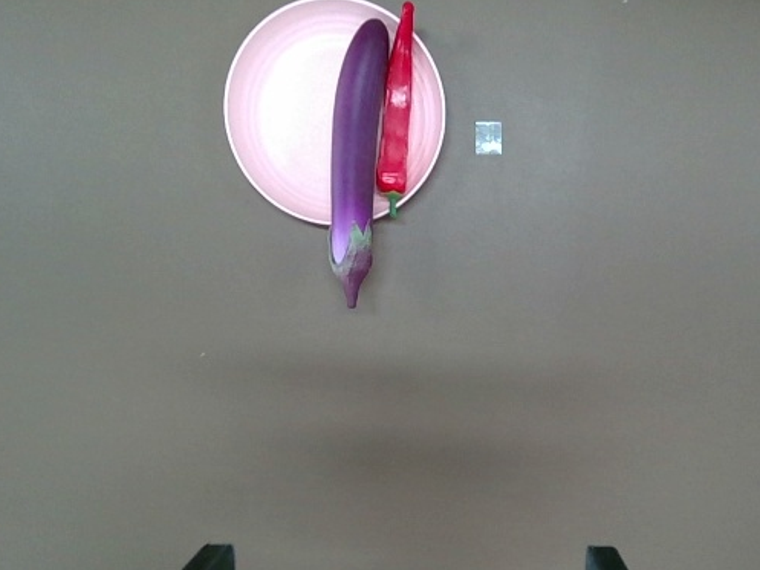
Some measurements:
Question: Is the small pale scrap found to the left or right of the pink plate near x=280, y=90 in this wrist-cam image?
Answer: Right

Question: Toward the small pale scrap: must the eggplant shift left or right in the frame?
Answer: Right

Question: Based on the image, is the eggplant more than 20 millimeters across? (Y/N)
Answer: Y

